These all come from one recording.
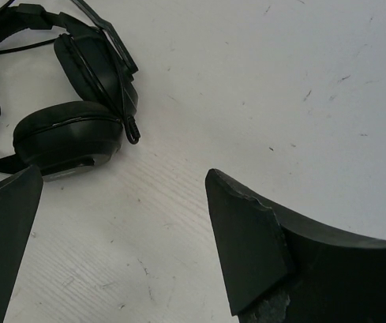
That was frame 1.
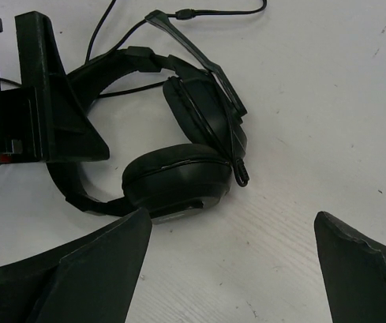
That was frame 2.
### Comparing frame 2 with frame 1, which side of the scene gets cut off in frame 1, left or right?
Left

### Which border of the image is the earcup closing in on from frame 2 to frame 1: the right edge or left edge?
Left edge

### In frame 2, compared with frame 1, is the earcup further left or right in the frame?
Right

